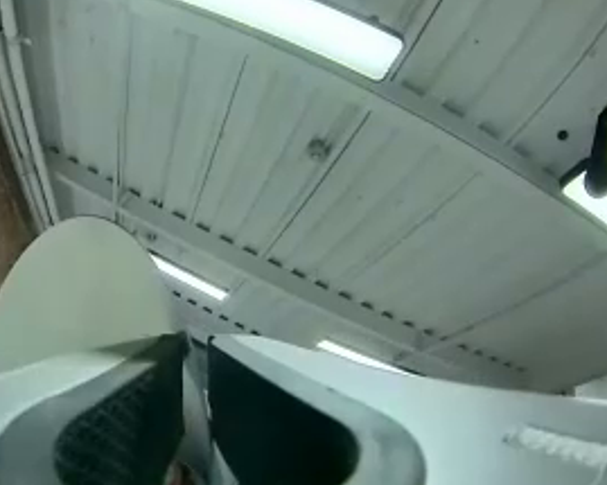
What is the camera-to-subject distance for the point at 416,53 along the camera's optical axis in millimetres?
1462

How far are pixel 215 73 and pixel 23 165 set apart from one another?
1986mm

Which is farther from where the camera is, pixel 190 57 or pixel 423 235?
pixel 423 235

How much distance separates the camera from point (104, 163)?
257.5 cm

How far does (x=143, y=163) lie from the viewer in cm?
245.9

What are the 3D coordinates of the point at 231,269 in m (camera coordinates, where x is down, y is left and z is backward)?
(0.250, 0.622, -3.004)

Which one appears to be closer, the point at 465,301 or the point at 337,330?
the point at 465,301

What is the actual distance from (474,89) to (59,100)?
2812 mm

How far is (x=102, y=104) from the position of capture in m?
2.03

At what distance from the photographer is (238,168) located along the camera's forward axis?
7.464ft

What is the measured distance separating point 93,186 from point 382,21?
2.69 meters

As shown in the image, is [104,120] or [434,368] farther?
[434,368]

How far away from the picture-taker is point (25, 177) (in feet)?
7.61

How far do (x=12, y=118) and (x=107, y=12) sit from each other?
3.759 ft

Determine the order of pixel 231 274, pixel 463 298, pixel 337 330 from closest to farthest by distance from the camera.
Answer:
pixel 463 298 → pixel 231 274 → pixel 337 330

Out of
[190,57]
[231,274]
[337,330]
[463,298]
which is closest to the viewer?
[190,57]

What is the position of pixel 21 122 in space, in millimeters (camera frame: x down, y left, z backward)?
(-836, 2034, -1807)

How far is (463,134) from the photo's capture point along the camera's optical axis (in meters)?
1.53

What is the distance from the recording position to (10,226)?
8.671 ft

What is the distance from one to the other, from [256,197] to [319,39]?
1464 mm

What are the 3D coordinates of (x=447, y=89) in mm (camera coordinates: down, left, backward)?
(-692, -726, -1567)

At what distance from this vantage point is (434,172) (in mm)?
1971

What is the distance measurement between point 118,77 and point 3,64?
0.80 meters
